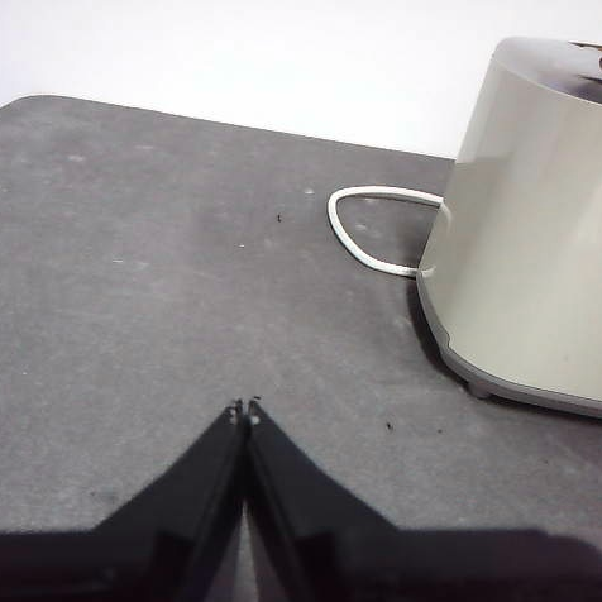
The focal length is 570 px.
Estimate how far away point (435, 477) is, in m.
0.283
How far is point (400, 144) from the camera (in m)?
0.757
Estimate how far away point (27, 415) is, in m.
0.280
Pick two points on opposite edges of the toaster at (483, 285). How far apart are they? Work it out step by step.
Physical size ≈ 18.2 cm
Edges: (483, 85), (483, 397)
Size in the image = 397 - 85 = 312 px
